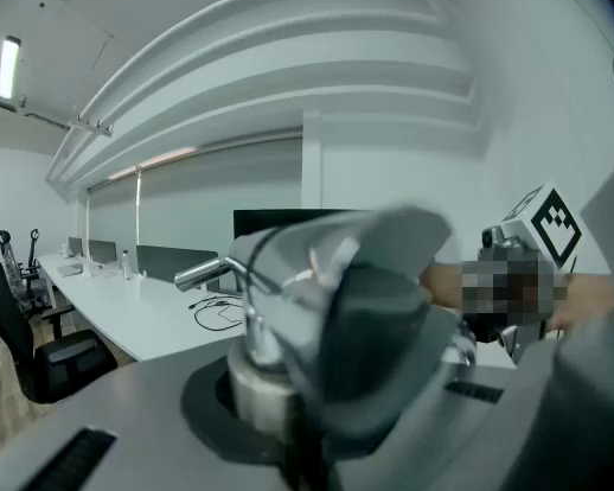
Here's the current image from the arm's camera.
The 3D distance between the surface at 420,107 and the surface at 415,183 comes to forty-five centimetres.
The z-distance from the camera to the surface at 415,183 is eighty centimetres.
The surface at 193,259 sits ninety-three centimetres from the camera.
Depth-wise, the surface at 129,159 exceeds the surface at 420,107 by forty-three centimetres.
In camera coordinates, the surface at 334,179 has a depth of eighty-seven centimetres.
